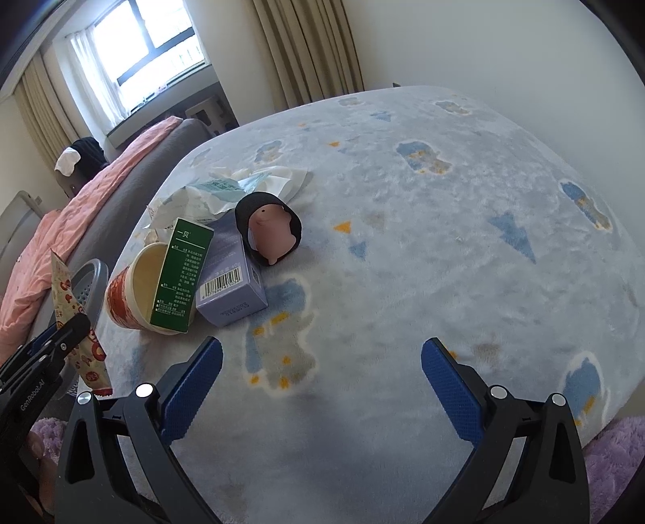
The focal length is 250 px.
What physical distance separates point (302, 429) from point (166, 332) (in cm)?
11.8

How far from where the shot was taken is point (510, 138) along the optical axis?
24.3 centimetres

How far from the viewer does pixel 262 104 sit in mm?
1638

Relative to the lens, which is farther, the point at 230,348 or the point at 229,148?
the point at 229,148

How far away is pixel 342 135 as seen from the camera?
1.070ft

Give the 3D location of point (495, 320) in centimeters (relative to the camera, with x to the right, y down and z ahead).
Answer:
(10.8, 3.2, 12.6)

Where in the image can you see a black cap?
(270, 229)

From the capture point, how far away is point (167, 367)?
16.2cm

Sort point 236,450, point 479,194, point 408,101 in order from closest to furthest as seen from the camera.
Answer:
point 236,450, point 479,194, point 408,101

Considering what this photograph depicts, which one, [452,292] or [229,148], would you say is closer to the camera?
[452,292]

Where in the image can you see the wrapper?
(64,290)

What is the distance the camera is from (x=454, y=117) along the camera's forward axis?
0.305 m

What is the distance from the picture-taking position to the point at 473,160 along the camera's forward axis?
0.225m

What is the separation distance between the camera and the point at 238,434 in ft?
0.401

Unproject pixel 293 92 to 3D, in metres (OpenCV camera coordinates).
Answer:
(-0.223, -1.316, 1.483)

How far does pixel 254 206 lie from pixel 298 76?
6.048 ft

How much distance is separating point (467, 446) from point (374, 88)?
5.850ft

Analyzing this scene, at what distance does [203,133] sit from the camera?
96.6 cm

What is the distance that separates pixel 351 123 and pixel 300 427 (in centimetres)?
40.5
